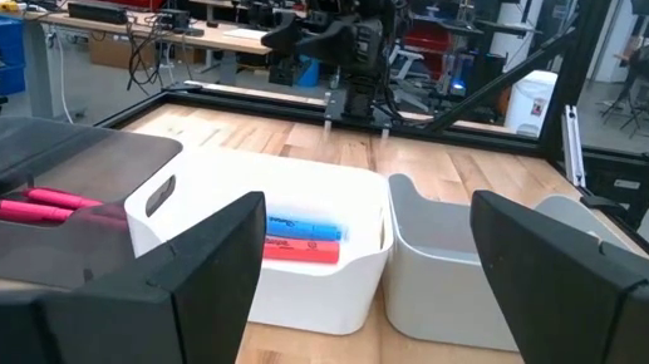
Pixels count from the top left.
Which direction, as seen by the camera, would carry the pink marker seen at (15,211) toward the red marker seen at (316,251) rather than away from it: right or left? right
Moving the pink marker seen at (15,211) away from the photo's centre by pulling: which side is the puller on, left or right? left
